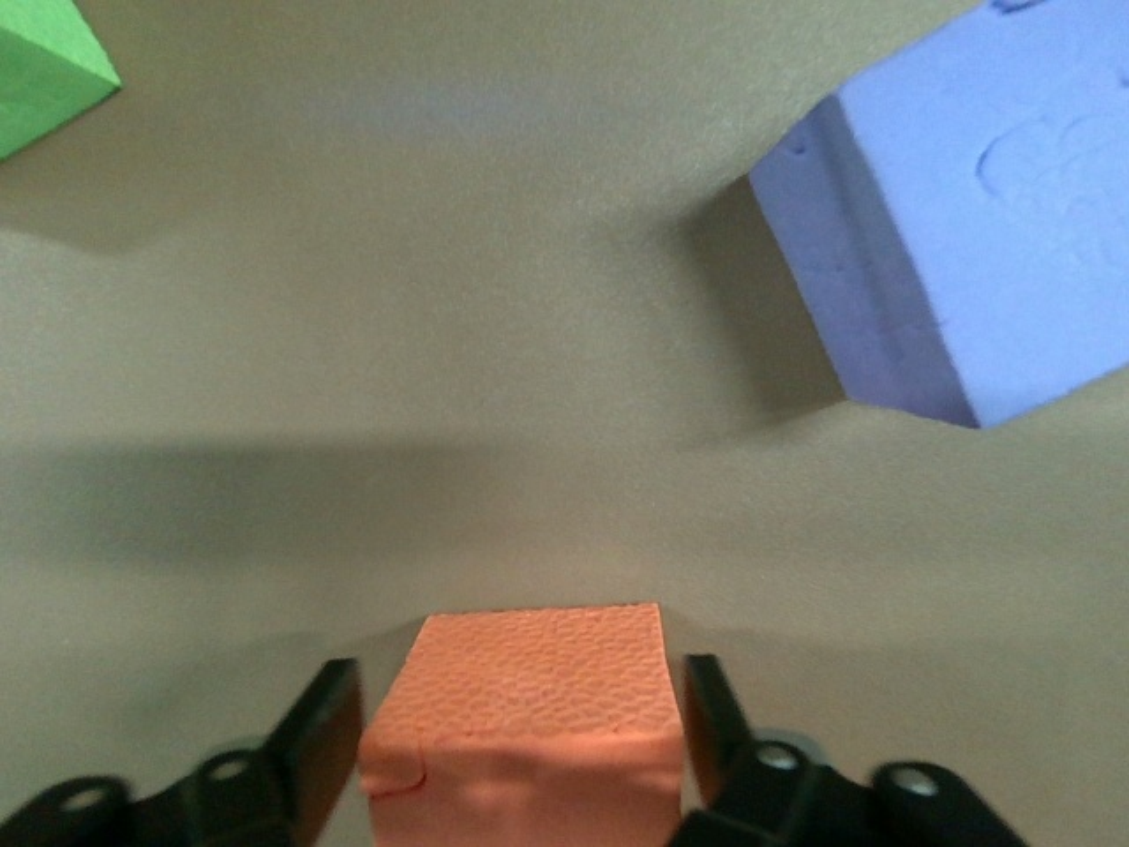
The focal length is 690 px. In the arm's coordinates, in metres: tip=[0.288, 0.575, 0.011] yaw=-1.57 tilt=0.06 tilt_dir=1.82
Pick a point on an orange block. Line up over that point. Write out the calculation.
Orange block: at (531, 713)
Where the gripper would land: (523, 675)
Error right in the picture ≈ 0.006 m
Error up in the picture ≈ 0.012 m, ignoring height (the point only appears below the landing spot because of the viewpoint)
Picture right, in the arm's axes = (cos(yaw), sin(yaw)) = (cos(-1.57), sin(-1.57)) = (0.001, -1.000)
Picture up, in the arm's axes = (-sin(yaw), cos(yaw)) = (1.000, 0.001)
Move = error right × picture right + error up × picture up = 0.006 × (0.001, -1.000) + 0.012 × (1.000, 0.001) = (0.012, -0.006) m
New position = tip + move = (0.288, 0.575) + (0.012, -0.006) = (0.300, 0.569) m
Length of the move = √(0.012² + (-0.006)²) = 0.013 m
Lined up before moving (within 0.02 m)? 0.013 < 0.02, so yes
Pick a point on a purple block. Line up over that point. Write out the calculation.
Purple block: at (971, 249)
Where the gripper would land: (523, 675)
Error right in the picture ≈ 0.075 m
Error up in the picture ≈ 0.093 m
Picture right, in the arm's axes = (cos(yaw), sin(yaw)) = (cos(-1.57), sin(-1.57)) = (0.001, -1.000)
Picture up, in the arm's axes = (-sin(yaw), cos(yaw)) = (1.000, 0.001)
Move = error right × picture right + error up × picture up = 0.075 × (0.001, -1.000) + 0.093 × (1.000, 0.001) = (0.093, -0.075) m
New position = tip + move = (0.288, 0.575) + (0.093, -0.075) = (0.381, 0.500) m
Length of the move = √(0.093² + (-0.075)²) = 0.119 m
Lined up before moving (within 0.02 m)? 0.119 ≥ 0.02, so no
